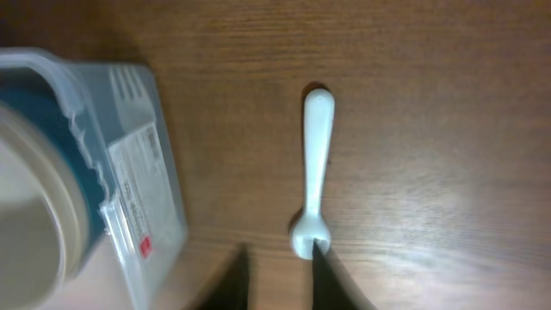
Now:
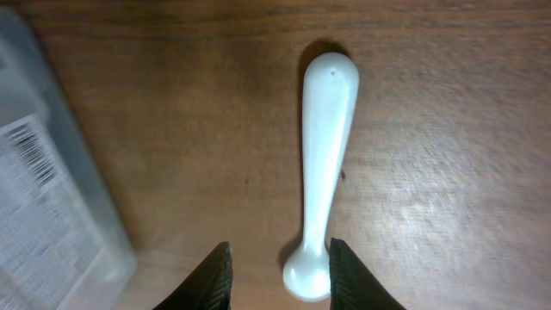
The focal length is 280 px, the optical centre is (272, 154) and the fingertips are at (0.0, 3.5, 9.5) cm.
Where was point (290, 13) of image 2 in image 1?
[297, 69]
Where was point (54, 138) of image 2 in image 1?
[159, 137]
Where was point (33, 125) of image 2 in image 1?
[154, 127]
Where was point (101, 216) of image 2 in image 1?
[174, 192]
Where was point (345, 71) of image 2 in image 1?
[327, 98]
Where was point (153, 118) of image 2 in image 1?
[214, 127]
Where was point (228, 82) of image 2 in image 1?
[262, 105]
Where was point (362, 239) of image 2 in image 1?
[344, 207]
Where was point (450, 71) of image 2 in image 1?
[385, 98]
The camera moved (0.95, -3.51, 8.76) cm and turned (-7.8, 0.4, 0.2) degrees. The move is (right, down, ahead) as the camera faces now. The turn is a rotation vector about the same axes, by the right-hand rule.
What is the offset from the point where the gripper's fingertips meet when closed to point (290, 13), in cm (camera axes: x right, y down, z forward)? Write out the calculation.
Same point in image 1: (297, 69)
Lens distortion: small, but the point shifts too little to triangulate reliably
Depth ≈ 10.9 cm
Right of the camera = (x - centre x) * depth / focal length = (290 - 272) * 10.9 / 280 = 0.7 cm
Down from the camera = (y - centre y) * depth / focal length = (13 - 154) * 10.9 / 280 = -5.5 cm
Offset = (right, down, depth) - fingertips = (0.7, -5.5, 10.9) - (0.0, 3.5, 9.5) = (0.7, -9.0, 1.4) cm
Between the fingers? no
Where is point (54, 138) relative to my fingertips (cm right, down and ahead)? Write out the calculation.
Same point in image 1: (159, 137)
Lens distortion: small
With the camera's turn undone = (159, 137) rotated by (7.8, -0.4, -0.2) degrees = (155, 98)
Parallax in x = 155 - 54 = 101 px
Pixels from centre = 155 - 272 = -117 px
Depth = (focal length * move right - pixels from centre * move ahead) / parallax = (280 * 0.95 - (-117) * 8.76) / 101 = (266 - (-1024.92)) / 101 = 1290.92 / 101 = 12.8 cm
Right of the camera = (x - centre x) * depth / focal length = (54 - 272) * 12.8 / 280 = -10.0 cm
Down from the camera = (y - centre y) * depth / focal length = (138 - 154) * 12.8 / 280 = -0.7 cm
Offset = (right, down, depth) - fingertips = (-10.0, -0.7, 12.8) - (0.0, 3.5, 9.5) = (-10.0, -4.2, 3.3) cm
Between the fingers? no
